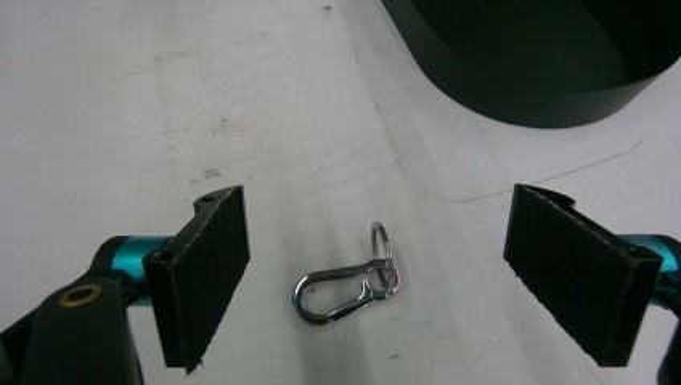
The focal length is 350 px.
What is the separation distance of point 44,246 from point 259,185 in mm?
109

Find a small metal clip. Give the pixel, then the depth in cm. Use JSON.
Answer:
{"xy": [349, 284], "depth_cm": 16.0}

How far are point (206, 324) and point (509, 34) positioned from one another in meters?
0.248

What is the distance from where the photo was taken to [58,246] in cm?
17.1

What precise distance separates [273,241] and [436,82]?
0.133 metres

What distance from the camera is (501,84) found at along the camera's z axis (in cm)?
17.8

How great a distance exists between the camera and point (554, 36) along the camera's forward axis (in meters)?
0.228

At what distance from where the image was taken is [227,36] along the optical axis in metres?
0.235

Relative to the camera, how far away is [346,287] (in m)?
0.160

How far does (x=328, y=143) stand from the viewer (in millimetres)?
195

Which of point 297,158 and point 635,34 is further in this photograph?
point 635,34

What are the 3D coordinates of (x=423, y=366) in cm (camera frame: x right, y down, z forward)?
(3.4, 7.3, 14.5)

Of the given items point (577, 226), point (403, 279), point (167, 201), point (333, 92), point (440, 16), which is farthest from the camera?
point (440, 16)

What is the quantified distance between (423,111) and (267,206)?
104 mm

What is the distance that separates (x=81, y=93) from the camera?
0.215 metres

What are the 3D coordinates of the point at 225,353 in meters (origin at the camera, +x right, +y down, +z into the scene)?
(-0.049, 0.069, 0.148)

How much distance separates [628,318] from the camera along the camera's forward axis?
0.067 metres

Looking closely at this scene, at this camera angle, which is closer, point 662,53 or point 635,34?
point 662,53
